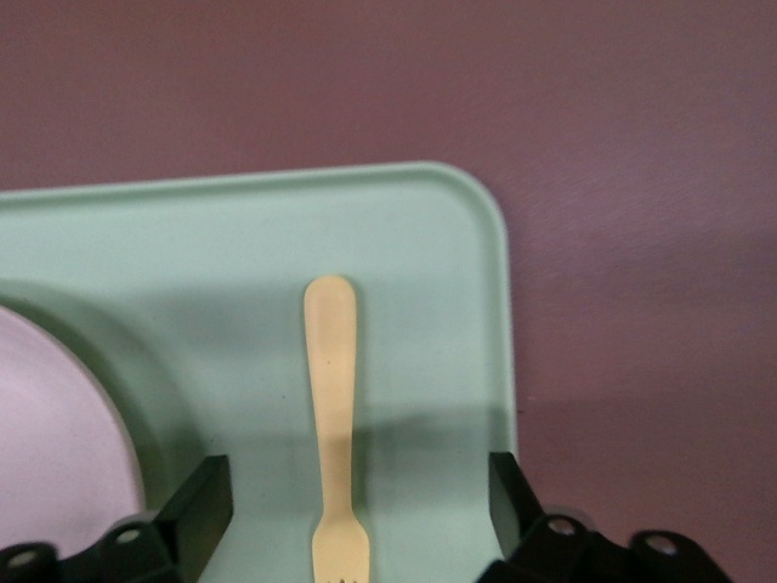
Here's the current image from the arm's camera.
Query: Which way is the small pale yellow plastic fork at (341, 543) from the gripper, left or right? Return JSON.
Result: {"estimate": "left"}
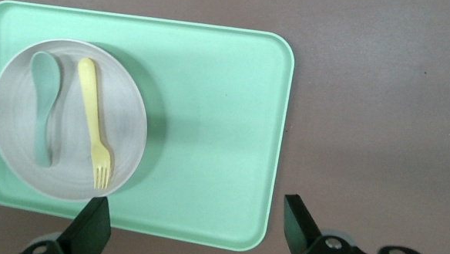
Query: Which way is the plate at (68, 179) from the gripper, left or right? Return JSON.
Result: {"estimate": "left"}
